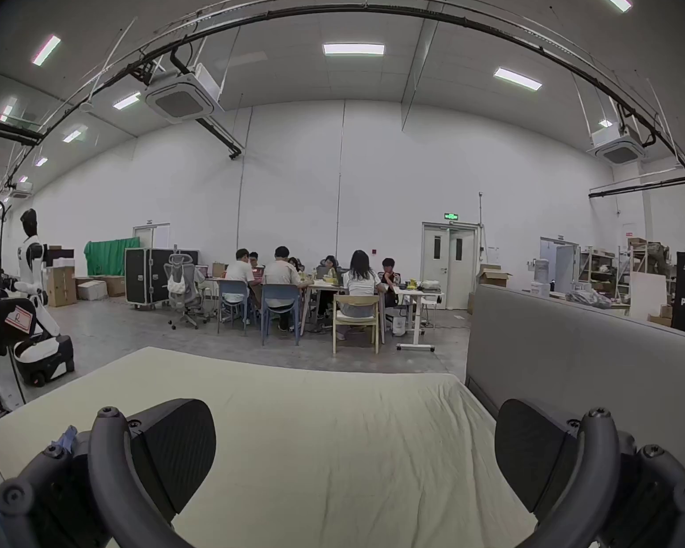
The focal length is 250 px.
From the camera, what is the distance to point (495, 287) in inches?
38.33

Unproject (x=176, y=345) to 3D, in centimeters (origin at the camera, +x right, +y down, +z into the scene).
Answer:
(-215.6, 89.3, 272.9)

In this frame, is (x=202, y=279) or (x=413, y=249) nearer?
(x=202, y=279)

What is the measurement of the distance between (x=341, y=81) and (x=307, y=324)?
224.95 inches

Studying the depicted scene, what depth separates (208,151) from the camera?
6.137 metres

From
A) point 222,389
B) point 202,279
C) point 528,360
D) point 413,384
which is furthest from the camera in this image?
point 202,279

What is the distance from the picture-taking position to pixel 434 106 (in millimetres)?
5711

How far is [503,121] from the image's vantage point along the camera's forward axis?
218.71 inches

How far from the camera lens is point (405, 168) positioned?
232.17 inches

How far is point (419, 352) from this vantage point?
3.027m

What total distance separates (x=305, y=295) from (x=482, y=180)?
18.220 ft

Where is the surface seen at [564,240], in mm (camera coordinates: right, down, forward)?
(6802, -1141, 5718)

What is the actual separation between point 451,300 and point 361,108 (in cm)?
569.4

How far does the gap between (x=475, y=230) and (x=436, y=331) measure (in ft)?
10.967

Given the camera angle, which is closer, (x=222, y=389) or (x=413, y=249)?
(x=222, y=389)

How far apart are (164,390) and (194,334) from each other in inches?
108.50

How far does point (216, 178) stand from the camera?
20.216 feet

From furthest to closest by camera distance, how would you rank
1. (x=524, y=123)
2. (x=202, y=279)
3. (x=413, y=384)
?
(x=524, y=123) > (x=202, y=279) > (x=413, y=384)

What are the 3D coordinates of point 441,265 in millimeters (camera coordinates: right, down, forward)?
(2508, -234, 6072)

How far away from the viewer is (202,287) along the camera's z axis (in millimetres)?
4010

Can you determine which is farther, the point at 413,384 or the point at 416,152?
the point at 416,152

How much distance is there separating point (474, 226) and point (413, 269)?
2.012 metres

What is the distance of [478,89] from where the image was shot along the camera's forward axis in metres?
4.473
